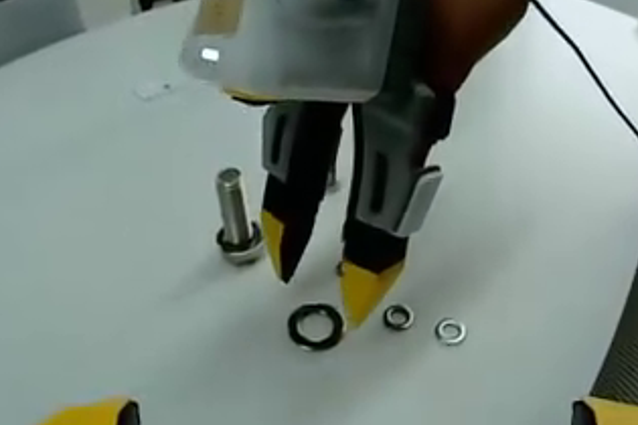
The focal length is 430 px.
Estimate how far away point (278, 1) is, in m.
0.110
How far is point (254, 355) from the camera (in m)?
0.244
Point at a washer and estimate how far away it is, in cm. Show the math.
Position in the image: (304, 312)
Edges: (288, 327), (343, 327)
Apparent size = 343 − 288 = 55 px
True size ≈ 3.4 cm
Depth = focal length × true size / apparent size = 430 × 3.4 / 55 = 26.6 cm
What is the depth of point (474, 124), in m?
0.481
